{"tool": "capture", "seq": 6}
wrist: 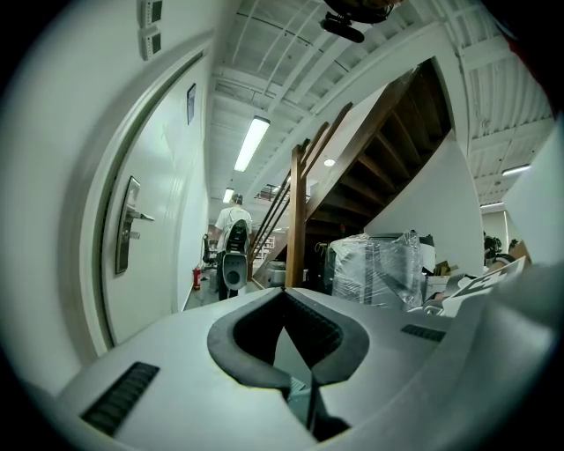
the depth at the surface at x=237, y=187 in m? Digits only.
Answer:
4.55
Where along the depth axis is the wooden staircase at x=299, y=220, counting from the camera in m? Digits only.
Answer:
1.87
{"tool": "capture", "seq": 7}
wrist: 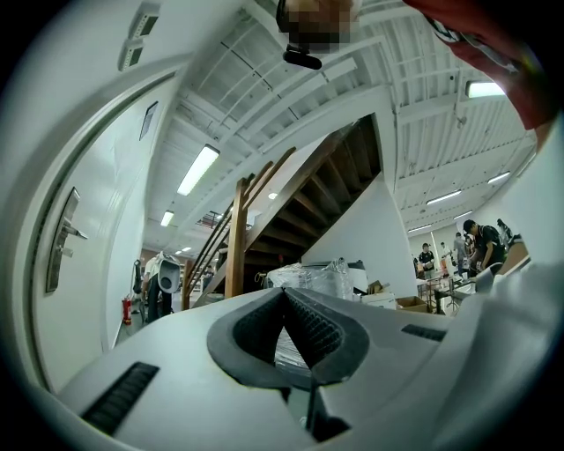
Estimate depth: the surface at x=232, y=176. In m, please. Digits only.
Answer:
2.36
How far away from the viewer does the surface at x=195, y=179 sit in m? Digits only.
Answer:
2.01
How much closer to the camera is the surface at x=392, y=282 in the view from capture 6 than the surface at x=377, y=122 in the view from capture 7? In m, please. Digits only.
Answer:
0.47
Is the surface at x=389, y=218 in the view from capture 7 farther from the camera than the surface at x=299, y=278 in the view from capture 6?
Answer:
yes
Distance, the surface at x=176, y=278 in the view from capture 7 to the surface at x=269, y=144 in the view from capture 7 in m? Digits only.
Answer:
2.56
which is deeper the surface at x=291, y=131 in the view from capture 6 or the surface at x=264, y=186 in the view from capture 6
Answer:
surface at x=264, y=186 in the view from capture 6
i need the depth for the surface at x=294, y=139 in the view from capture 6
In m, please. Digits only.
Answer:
1.96
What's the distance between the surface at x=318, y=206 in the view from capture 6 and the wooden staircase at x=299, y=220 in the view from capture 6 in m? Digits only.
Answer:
0.32
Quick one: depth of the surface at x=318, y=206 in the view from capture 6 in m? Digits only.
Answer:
1.75
